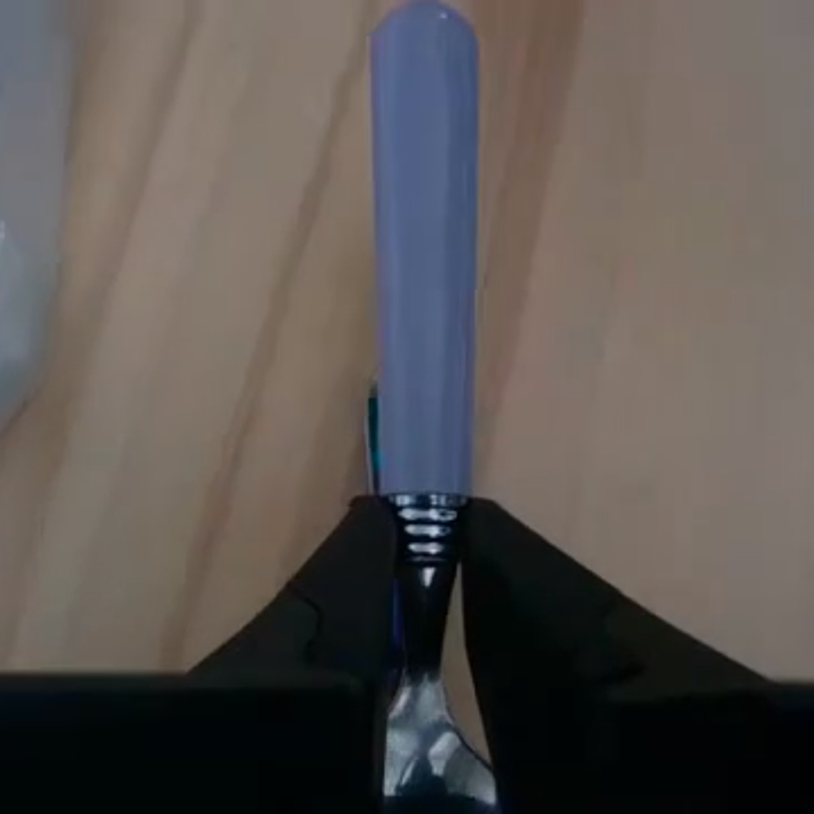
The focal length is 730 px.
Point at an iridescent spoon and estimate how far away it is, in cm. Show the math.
Location: (419, 295)
Edges: (380, 407), (471, 405)
Apparent size = sqrt((471 - 380)^2 + (407 - 405)^2) = 91 px
True size ≈ 1.3 cm
Distance from the camera = focal length * true size / apparent size = 730 * 1.3 / 91 = 10.4 cm
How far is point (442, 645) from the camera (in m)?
0.103
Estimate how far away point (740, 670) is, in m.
0.060
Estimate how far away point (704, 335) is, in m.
0.159
